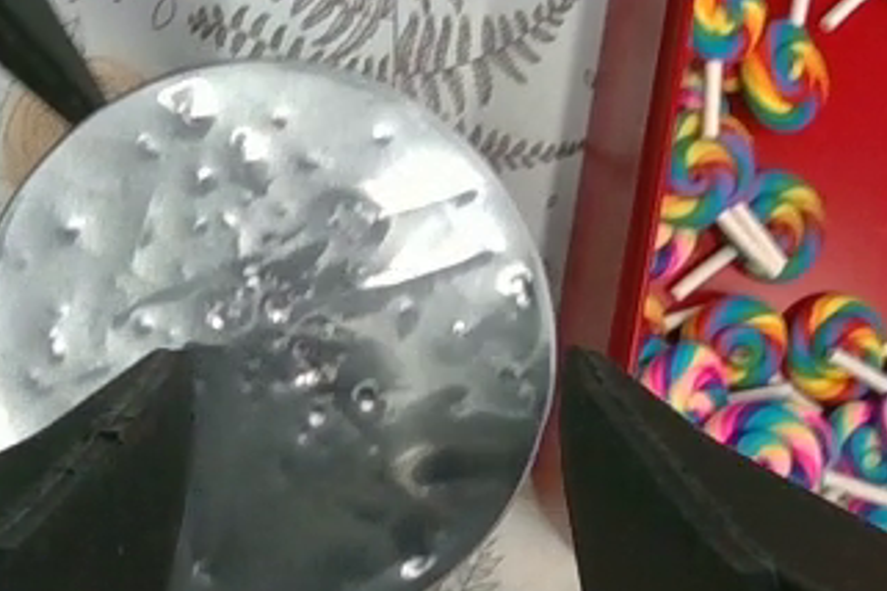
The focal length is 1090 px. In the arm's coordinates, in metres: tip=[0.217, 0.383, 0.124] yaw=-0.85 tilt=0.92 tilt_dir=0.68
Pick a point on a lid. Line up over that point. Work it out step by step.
Lid: at (261, 363)
Spot straight below the gripper: (373, 372)
Error right in the image ~ -0.016 m
Error up in the image ~ 0.002 m
Image right, in the arm's axes = (cos(yaw), sin(yaw)) = (cos(-0.85), sin(-0.85)) = (0.660, -0.751)
Image up, in the arm's axes = (-sin(yaw), cos(yaw)) = (0.751, 0.660)
Move = error right * image right + error up * image up = -0.016 * (0.660, -0.751) + 0.002 * (0.751, 0.660) = (-0.009, 0.013) m
New position = tip + move = (0.217, 0.383) + (-0.009, 0.013) = (0.208, 0.396) m
Distance to move = sqrt((-0.009)**2 + 0.013**2) = 0.016 m
Lined up to begin with (within 0.02 m)? 0.016 < 0.02, so yes
